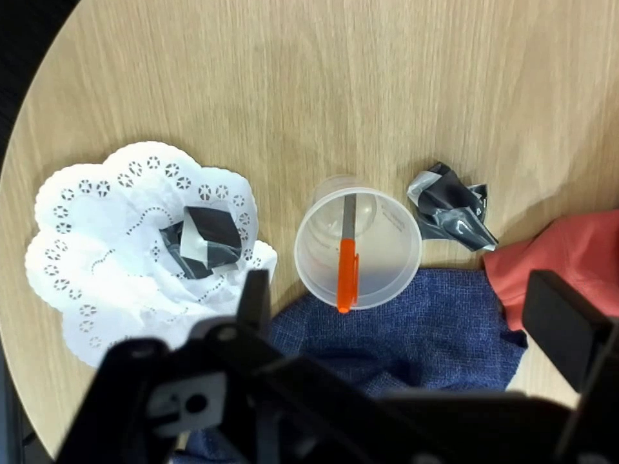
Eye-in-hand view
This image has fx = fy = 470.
closer: the spot at (570, 322) or the wavy-edged white paper doily at (84, 258) ... The spot at (570, 322)
the shiny black crumpled scrap at (448, 206) depth (from camera) ... 42 centimetres
depth to the round pale wooden counter at (303, 96) ... 41 centimetres
